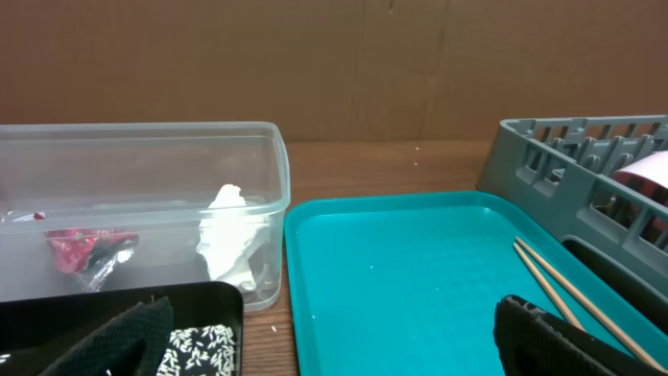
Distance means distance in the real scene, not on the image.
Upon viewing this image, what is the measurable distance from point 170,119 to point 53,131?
0.222m

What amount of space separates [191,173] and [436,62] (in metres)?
0.446

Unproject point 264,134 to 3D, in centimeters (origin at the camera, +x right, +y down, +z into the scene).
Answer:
(-8.1, -6.3, 38.9)

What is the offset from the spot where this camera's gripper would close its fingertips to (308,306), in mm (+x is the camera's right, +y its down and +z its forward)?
(-23, 70, 204)

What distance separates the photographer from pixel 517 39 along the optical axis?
1.961ft

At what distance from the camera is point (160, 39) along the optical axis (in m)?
0.502

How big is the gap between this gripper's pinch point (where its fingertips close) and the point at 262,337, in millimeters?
205

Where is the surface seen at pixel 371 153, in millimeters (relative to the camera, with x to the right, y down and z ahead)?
(63, -63, 598)

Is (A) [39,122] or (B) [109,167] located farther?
(A) [39,122]

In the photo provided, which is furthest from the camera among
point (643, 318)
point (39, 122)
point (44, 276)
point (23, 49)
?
point (39, 122)

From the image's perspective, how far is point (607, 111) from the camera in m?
0.710

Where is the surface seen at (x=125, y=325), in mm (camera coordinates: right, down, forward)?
(-47, 30, 75)

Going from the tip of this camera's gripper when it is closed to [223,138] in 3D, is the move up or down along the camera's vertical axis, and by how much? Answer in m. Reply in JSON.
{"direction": "up", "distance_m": 0.092}

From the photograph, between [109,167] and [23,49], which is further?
[23,49]

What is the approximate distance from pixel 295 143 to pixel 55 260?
16.60 inches

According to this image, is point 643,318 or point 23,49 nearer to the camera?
point 643,318

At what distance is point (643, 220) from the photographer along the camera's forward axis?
30.7cm

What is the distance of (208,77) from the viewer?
21.26 inches

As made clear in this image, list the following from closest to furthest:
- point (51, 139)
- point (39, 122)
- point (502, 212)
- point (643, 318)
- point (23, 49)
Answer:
point (643, 318), point (51, 139), point (502, 212), point (23, 49), point (39, 122)

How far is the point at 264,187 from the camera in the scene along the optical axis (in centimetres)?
41.7

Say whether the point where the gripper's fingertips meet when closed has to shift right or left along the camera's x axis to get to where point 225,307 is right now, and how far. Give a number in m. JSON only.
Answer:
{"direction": "left", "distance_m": 0.085}

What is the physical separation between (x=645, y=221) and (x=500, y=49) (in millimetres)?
406

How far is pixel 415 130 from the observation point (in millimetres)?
652

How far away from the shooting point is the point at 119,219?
8.94 inches

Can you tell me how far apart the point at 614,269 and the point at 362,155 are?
0.370 metres

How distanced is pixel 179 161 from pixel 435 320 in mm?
323

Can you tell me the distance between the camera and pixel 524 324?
0.082 m
